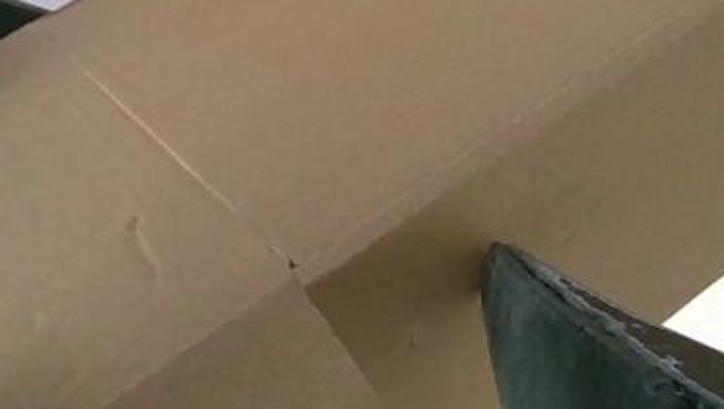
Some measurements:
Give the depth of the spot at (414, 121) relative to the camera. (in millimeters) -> 159
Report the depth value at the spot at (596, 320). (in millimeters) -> 111
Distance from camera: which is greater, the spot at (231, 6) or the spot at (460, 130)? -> spot at (231, 6)
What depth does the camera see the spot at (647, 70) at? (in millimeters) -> 155
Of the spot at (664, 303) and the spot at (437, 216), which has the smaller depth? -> spot at (437, 216)
